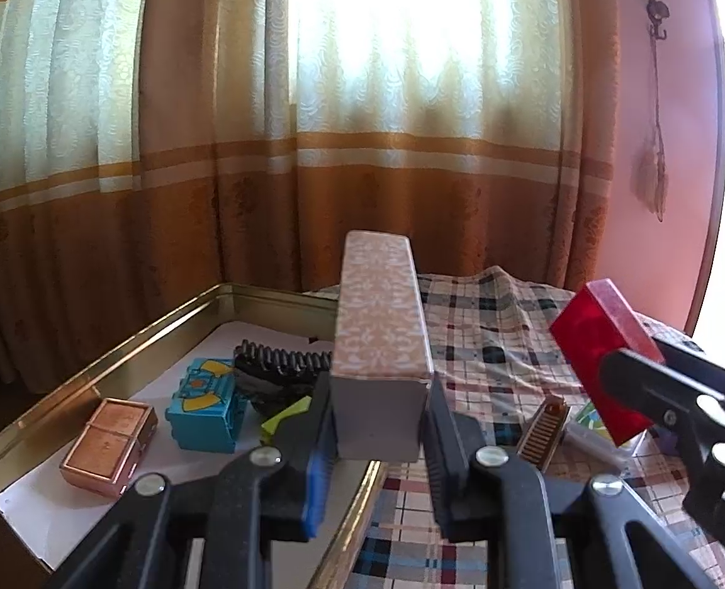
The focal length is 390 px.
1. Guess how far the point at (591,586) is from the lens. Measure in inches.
Close to 1.8 in.
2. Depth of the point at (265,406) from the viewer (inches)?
It's roughly 9.3 in from the lens.
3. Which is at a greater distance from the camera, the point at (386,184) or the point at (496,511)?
The point at (386,184) is more distant.
